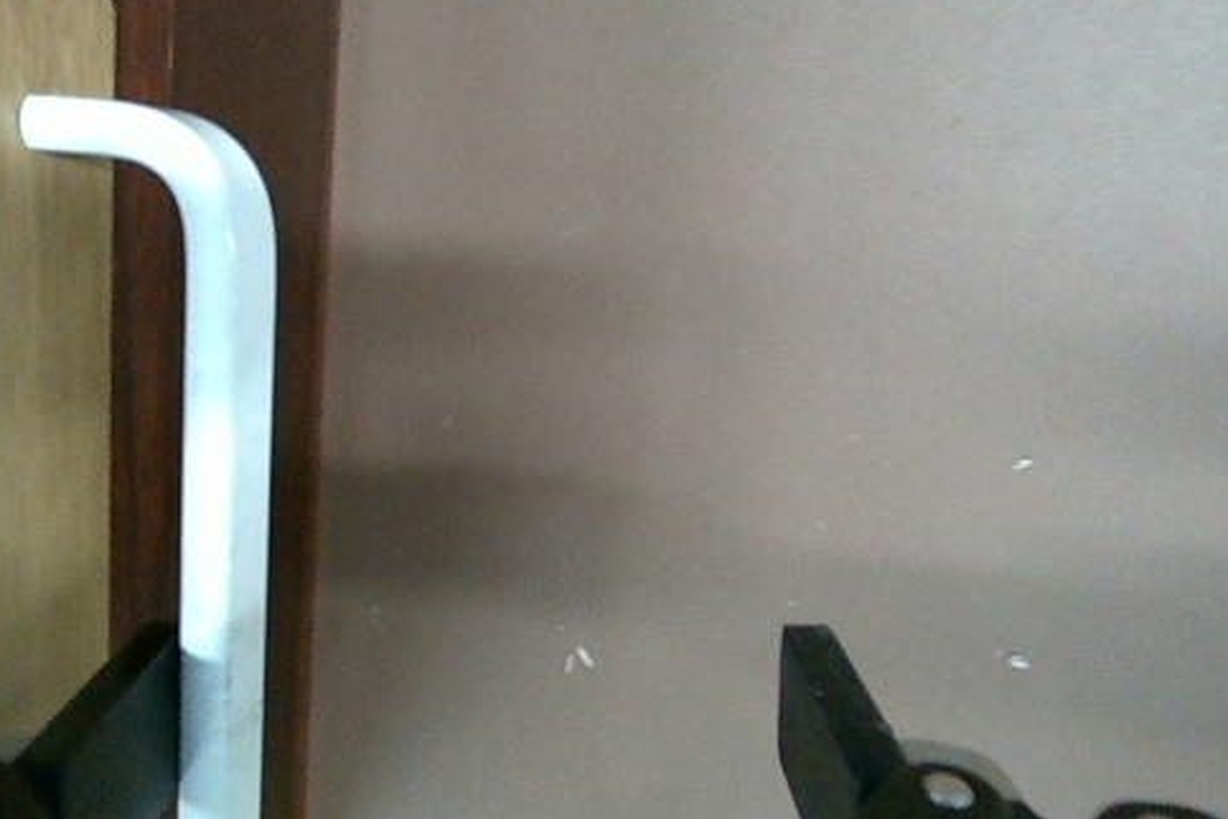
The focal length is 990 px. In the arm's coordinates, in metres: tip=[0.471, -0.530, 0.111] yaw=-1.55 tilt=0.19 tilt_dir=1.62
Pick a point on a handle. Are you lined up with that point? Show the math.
Handle: at (214, 179)
Spot straight below the gripper: (595, 481)
Gap right in the picture ≈ -0.031 m
Gap up in the picture ≈ 0.083 m
Picture right, in the arm's axes = (cos(yaw), sin(yaw)) = (cos(-1.55), sin(-1.55)) = (0.021, -1.000)
Picture up, in the arm's axes = (-sin(yaw), cos(yaw)) = (1.000, 0.021)
Move = gap right × picture right + gap up × picture up = -0.031 × (0.021, -1.000) + 0.083 × (1.000, 0.021) = (0.082, 0.033) m
New position = tip + move = (0.471, -0.530) + (0.082, 0.033) = (0.553, -0.497) m
Length of the move = √(0.082² + 0.033²) = 0.088 m
Lined up (within 0.02 m)? 0.088 ≥ 0.02, so no
